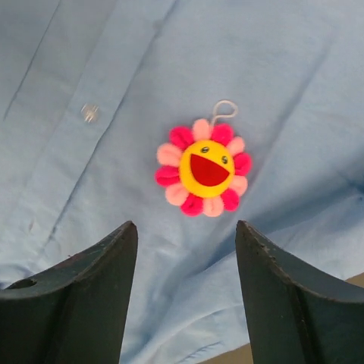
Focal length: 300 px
distance from camera to the pink flower brooch seen at (204,167)?
[1] 96 millimeters
[2] 45 millimeters
[3] 205 millimeters
[4] 21 millimeters

[3]

What depth does the camera see the spot at (203,40) at?
[1] 845 millimeters
[2] 409 millimeters
[3] 1745 millimeters
[4] 198 millimeters

[4]

What is the distance between the camera and the spot at (308,239)?
[1] 207 millimeters
[2] 85 millimeters
[3] 323 millimeters
[4] 133 millimeters

[1]

What depth would a depth sensor at the camera report for the spot at (260,152)?
[1] 2128 millimeters
[2] 474 millimeters
[3] 1004 millimeters
[4] 224 millimeters

[4]

What depth would a depth sensor at the camera report for the spot at (145,83)?
[1] 432 millimeters
[2] 93 millimeters
[3] 43 millimeters
[4] 201 millimeters

[4]

Can you estimate how far the spot at (203,40) is from the pink flower brooch seen at (204,167)?
[1] 85 millimeters
[2] 52 millimeters

[1]

Camera-to-spot at (345,24) range?
[1] 208 millimeters
[2] 1166 millimeters
[3] 369 millimeters
[4] 656 millimeters

[1]

What's the depth to the spot at (16,83)?
[1] 108 millimeters
[2] 191 millimeters

[2]

